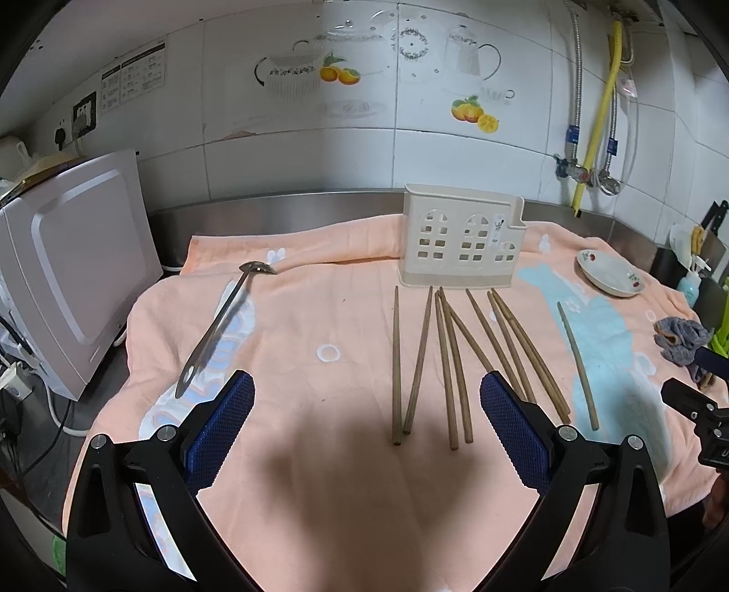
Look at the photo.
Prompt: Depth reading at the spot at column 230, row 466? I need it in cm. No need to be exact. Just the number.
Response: 18

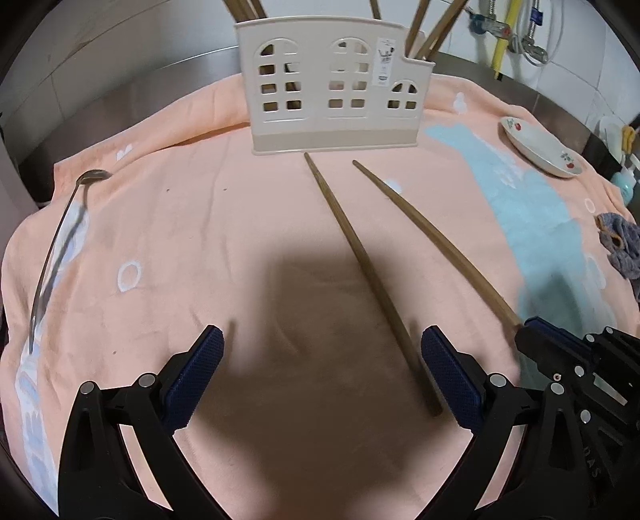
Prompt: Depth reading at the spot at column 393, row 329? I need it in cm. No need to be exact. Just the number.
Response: 13

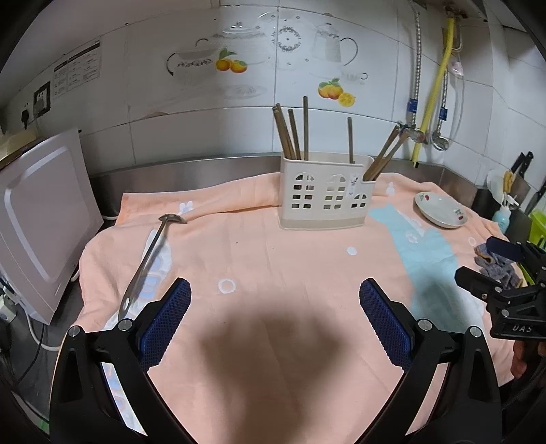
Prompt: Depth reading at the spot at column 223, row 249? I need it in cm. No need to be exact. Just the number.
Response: 36

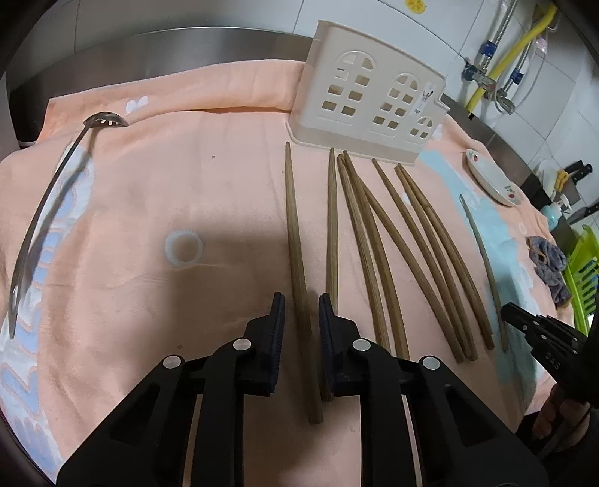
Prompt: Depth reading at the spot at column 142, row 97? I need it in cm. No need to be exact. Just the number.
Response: 20

